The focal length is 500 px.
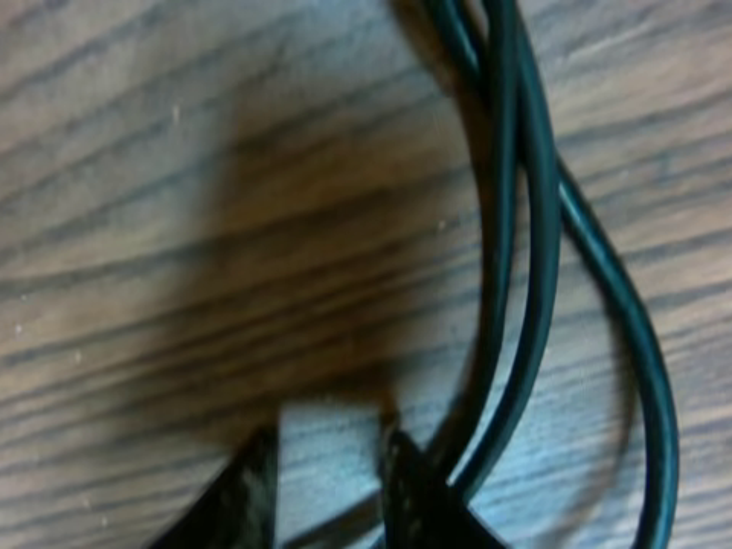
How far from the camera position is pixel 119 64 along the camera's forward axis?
74mm

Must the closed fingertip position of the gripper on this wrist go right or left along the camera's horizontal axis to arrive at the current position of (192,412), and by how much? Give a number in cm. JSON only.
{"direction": "left", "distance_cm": 2.6}

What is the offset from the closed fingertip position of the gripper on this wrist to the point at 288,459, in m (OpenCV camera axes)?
(-0.009, 0.002, 0.001)

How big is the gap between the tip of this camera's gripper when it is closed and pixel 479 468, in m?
0.029

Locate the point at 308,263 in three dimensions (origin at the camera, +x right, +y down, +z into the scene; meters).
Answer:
(-0.010, -0.002, 0.085)

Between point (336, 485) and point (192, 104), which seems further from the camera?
point (336, 485)

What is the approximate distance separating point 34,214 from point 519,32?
82 millimetres

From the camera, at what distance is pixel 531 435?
98mm

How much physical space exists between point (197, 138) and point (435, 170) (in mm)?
39

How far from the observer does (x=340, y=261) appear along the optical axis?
85 millimetres

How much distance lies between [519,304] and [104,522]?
9.4cm

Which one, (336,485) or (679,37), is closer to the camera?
(679,37)

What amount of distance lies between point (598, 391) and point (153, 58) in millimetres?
97

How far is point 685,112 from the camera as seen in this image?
81 mm

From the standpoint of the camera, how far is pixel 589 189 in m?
0.084

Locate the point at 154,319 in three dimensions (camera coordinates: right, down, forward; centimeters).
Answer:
(-3.8, 0.8, 8.6)

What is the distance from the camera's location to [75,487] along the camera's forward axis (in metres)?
0.095

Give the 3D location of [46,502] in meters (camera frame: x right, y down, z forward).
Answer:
(-0.065, 0.047, 0.096)

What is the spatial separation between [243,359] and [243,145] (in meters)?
0.038

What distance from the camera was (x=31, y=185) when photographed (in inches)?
3.07

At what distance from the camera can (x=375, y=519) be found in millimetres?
102

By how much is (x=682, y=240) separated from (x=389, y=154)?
0.053 metres

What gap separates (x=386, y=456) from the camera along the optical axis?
0.086 metres
